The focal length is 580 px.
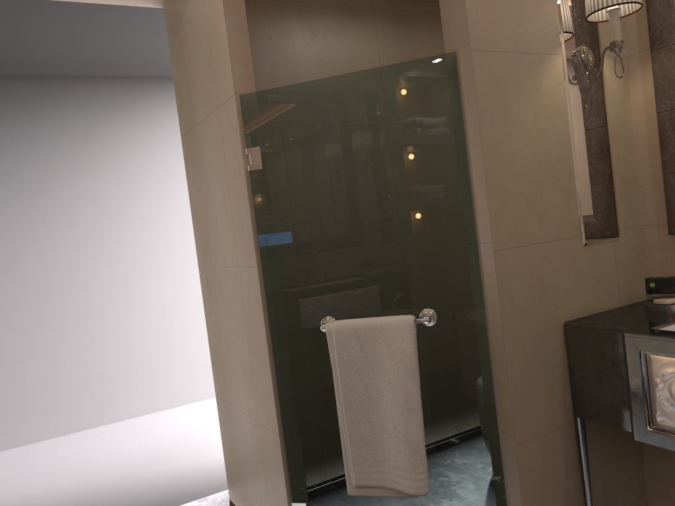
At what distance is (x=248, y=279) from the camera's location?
2245 mm

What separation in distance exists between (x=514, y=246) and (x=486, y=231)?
0.11 m

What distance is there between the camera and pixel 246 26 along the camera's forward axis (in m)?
2.15

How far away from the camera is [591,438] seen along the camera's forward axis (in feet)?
6.80

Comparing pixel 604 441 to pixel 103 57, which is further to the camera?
pixel 103 57

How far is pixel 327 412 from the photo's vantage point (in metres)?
5.14

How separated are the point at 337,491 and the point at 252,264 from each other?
3.36 meters

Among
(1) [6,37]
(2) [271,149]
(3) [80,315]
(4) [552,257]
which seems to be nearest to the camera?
(4) [552,257]

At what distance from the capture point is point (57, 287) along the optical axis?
4.32 metres

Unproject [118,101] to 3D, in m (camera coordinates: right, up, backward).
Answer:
(-1.71, 1.18, -4.55)

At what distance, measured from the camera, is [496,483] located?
4.01m

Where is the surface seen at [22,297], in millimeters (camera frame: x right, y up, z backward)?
(-2269, -320, -4205)

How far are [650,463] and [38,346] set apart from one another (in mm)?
3929

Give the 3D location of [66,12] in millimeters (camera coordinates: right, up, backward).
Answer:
(-1510, 1341, -3262)

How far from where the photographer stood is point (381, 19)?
3.20 metres

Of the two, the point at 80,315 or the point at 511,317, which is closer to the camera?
the point at 511,317

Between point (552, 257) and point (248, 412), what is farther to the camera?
point (248, 412)

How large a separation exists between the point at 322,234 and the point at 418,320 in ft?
11.7

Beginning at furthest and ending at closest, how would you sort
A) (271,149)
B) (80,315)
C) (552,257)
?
(271,149) → (80,315) → (552,257)

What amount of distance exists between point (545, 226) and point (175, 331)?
11.4 feet

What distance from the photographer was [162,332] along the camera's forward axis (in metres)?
4.67

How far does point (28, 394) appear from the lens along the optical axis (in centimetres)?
421

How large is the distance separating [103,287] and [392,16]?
9.50 ft
